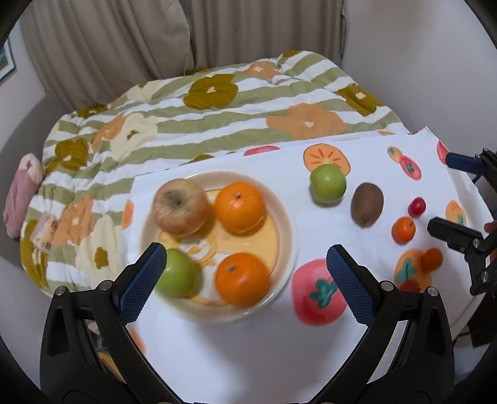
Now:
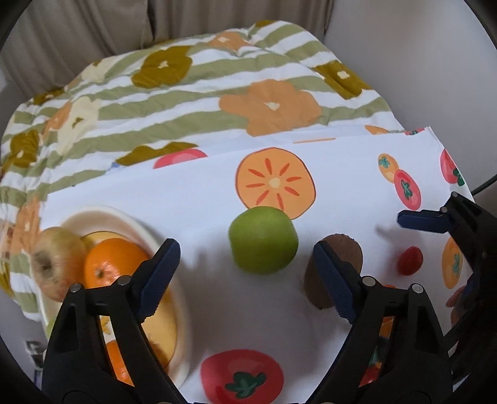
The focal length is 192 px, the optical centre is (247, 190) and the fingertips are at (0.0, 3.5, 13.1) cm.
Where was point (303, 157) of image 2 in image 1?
[340, 148]
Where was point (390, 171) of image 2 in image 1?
[396, 156]
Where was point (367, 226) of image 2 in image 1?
[384, 186]
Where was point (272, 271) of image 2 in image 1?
[333, 205]
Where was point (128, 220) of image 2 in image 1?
[246, 175]
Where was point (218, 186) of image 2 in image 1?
[293, 163]
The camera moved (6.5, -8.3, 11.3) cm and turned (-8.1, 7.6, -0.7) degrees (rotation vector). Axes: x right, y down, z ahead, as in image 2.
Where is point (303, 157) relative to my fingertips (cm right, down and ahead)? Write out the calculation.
In image 1: (340, 148)
Lens distortion: too large to triangulate
Depth by eye ≈ 21.1 cm
Right of the camera ≈ 6.4 cm
Down from the camera ≈ -3.8 cm
Offset = (right, down, depth) - fingertips = (6.4, -3.8, 21.1) - (0.0, 3.5, 13.1) = (6.4, -7.3, 8.0) cm
Is that point where the fingertips would close? no
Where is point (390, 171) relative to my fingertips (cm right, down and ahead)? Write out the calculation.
In image 1: (396, 156)
Lens distortion: too large to triangulate
Depth by eye ≈ 21.0 cm
Right of the camera ≈ 19.9 cm
Down from the camera ≈ -2.7 cm
Offset = (right, down, depth) - fingertips = (19.9, -2.7, 21.0) - (0.0, 3.5, 13.1) = (19.9, -6.2, 7.9) cm
Is that point where the fingertips would close? no
